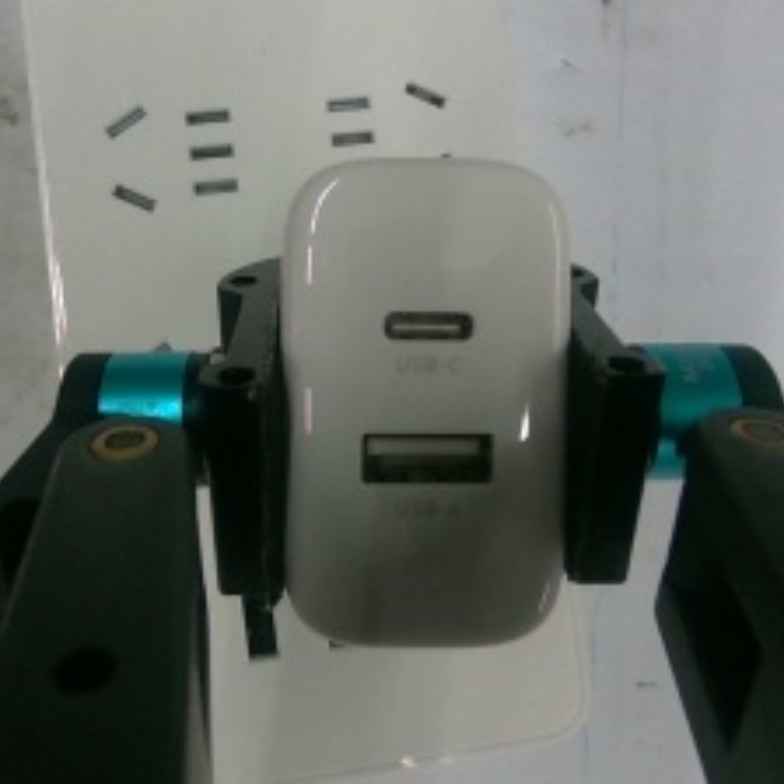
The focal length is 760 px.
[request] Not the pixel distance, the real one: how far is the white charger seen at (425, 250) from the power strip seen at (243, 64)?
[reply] My estimate is 0.064 metres.
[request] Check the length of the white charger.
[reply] Best guess, 0.062 metres.
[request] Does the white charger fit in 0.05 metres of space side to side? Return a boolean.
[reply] True
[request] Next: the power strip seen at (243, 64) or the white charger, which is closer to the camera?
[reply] The white charger is the nearer one.
